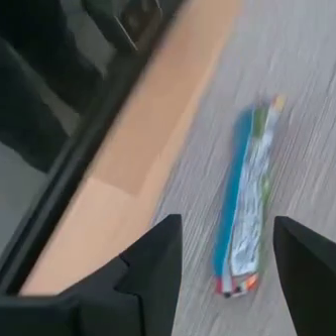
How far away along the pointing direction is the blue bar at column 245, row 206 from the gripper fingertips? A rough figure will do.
97 millimeters.
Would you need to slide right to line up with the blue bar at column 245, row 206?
Yep.
